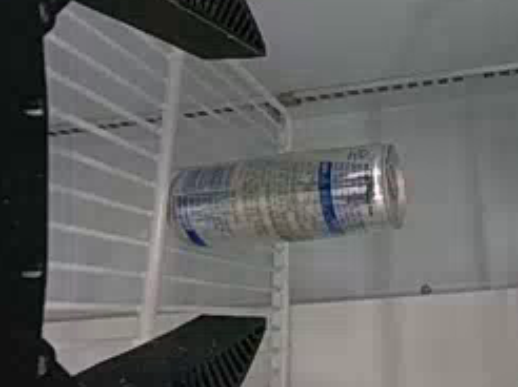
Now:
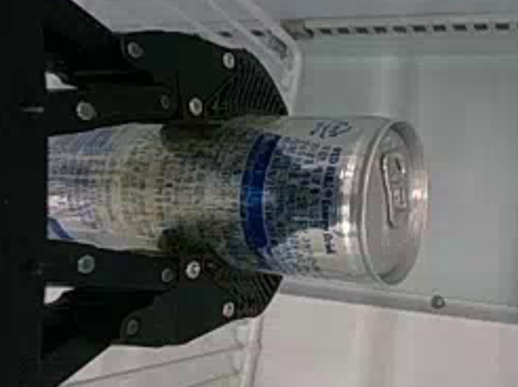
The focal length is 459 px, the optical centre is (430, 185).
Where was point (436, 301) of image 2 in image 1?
[424, 289]
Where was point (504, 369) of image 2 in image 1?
[484, 323]
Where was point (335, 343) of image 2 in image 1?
[353, 333]
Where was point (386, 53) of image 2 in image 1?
[358, 110]
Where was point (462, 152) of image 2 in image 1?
[426, 175]
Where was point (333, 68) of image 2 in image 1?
[317, 126]
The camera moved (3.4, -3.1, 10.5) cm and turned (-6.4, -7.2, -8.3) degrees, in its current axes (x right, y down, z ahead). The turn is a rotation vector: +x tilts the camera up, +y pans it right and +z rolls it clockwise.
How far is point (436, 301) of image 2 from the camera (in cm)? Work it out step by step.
Match in image 1: (424, 289)
Lens distortion: small
Corrected for the turn = (424, 289) rotated by (6.4, 7.2, 8.3) degrees = (470, 239)
Shift in y = 239 - 301 = -62 px
Pixels from centre = 239 - 185 = 54 px
Depth = (focal length * move down - pixels from centre * move ahead) / shift = (459 * (-3.1) - 54 * 10.5) / (-62) = (-1422.9 - 567) / (-62) = -1989.9 / (-62) = 32.1 cm
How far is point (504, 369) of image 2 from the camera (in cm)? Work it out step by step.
Match in image 1: (484, 323)
Lens distortion: small
Corrected for the turn = (484, 323) rotated by (6.4, 7.2, 8.3) degrees = (524, 281)
Shift in y = 281 - 369 = -88 px
Pixels from centre = 281 - 185 = 96 px
Depth = (focal length * move down - pixels from centre * move ahead) / shift = (459 * (-3.1) - 96 * 10.5) / (-88) = (-1422.9 - 1008) / (-88) = -2430.9 / (-88) = 27.6 cm
